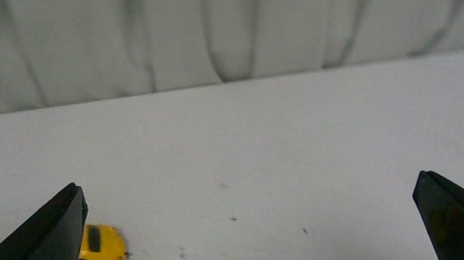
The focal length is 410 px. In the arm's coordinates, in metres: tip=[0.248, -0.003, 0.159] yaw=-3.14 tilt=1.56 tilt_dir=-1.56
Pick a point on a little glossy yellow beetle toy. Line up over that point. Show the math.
Little glossy yellow beetle toy: pixel (103, 254)
Where the gripper would land: below the picture
Offset right in the picture ≈ -0.098 m
Offset up in the picture ≈ 0.140 m
Picture right, in the arm's axes = (cos(yaw), sin(yaw)) = (cos(-3.14), sin(-3.14)) = (-1.000, -0.002)
Picture up, in the arm's axes = (-sin(yaw), cos(yaw)) = (0.002, -1.000)
Move = offset right × picture right + offset up × picture up = -0.098 × (-1.000, -0.002) + 0.140 × (0.002, -1.000) = (0.098, -0.140) m
Goal = tip + move = (0.248, -0.003) + (0.098, -0.140) = (0.346, -0.143) m
Length of the move = √(0.098² + (-0.140)²) = 0.171 m
Already lined up (within 0.02 m)? 0.171 ≥ 0.02, so no
